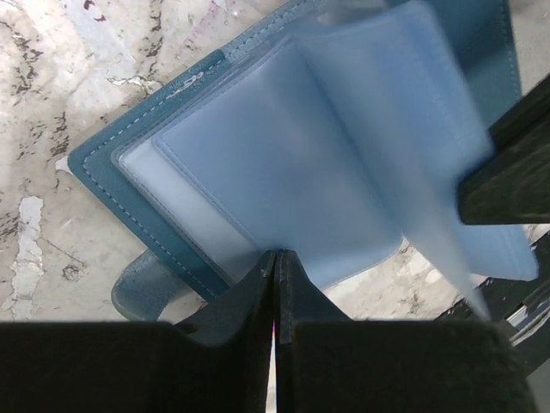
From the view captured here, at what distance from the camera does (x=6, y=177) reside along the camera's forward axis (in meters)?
0.114

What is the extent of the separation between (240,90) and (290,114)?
0.019 meters

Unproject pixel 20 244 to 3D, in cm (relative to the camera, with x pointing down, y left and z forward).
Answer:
(1.2, 8.1, 12.2)

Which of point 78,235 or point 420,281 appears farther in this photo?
point 420,281

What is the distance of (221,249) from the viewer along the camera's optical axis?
0.139 m

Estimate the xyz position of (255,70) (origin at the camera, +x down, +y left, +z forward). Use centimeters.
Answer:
(-4.2, 0.6, 11.7)

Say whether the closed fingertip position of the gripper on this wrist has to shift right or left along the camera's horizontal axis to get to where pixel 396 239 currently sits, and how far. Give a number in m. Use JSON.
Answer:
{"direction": "right", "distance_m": 0.054}

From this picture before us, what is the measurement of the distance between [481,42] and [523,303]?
0.602 ft

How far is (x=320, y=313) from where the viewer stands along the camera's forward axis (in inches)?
3.25

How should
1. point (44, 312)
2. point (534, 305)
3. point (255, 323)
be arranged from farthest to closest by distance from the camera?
point (534, 305), point (44, 312), point (255, 323)

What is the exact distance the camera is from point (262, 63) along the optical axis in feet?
0.384

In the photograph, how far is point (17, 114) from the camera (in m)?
0.109

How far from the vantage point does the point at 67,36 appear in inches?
4.19

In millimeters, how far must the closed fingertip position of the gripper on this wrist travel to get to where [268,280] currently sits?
38

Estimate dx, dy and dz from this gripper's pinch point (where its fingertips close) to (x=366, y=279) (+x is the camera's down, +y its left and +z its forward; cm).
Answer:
(1.5, -4.4, 3.2)

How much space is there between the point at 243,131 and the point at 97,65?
0.046 metres

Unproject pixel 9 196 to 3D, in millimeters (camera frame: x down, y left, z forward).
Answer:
(-3, 80, 116)

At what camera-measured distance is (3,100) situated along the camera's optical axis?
0.107 m

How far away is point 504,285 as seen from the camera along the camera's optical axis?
8.81 inches

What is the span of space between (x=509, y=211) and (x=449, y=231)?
2.8cm

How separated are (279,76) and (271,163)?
2.9cm

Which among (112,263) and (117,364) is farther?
(112,263)

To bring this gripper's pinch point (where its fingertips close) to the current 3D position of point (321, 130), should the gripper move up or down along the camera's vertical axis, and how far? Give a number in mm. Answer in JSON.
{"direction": "up", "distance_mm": 47}

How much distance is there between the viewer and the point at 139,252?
137 millimetres

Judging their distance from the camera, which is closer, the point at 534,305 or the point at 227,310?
the point at 227,310

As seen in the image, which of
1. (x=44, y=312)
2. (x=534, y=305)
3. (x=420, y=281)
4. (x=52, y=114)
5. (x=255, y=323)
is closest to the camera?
(x=255, y=323)

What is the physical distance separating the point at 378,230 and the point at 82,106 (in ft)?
0.389
